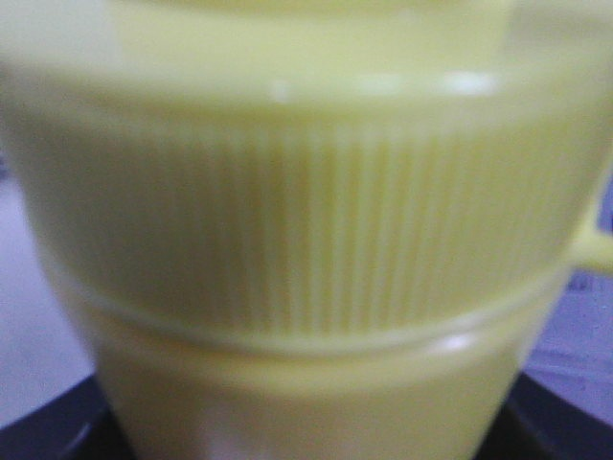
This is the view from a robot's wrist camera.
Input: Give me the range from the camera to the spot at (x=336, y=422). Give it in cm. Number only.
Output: 6.9
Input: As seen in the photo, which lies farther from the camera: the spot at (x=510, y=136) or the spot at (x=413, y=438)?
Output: spot at (x=510, y=136)
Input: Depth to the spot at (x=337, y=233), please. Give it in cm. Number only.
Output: 7.0
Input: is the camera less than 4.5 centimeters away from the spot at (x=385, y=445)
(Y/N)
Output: N.
